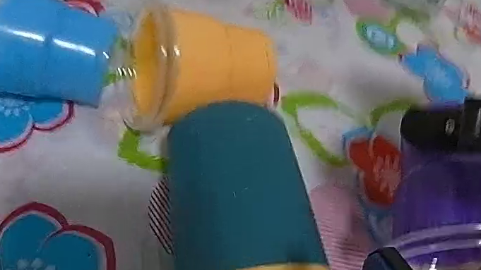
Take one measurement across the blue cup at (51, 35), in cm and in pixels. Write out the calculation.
Real span ≈ 6.1 cm
Endpoints: (35, 99), (61, 0)
Span in the image = sqrt((61 - 35)^2 + (99 - 0)^2) = 102 px
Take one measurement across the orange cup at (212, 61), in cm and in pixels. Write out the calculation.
Real span ≈ 9.3 cm
Endpoints: (130, 70), (276, 55)
Span in the image = sqrt((276 - 130)^2 + (70 - 55)^2) = 147 px
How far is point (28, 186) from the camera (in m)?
0.228
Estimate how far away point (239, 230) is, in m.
0.166
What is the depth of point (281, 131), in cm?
21.5
